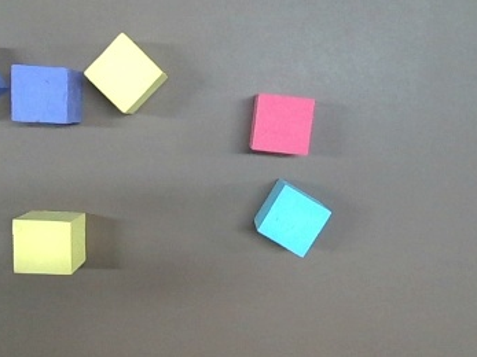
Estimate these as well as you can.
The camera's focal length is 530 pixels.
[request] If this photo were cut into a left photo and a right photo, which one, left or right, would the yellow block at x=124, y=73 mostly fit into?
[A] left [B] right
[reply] [A]
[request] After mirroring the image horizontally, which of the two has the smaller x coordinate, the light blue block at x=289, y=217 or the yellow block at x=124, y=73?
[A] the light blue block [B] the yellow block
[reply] [A]
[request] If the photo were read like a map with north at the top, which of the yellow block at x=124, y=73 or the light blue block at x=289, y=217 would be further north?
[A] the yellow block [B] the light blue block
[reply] [A]
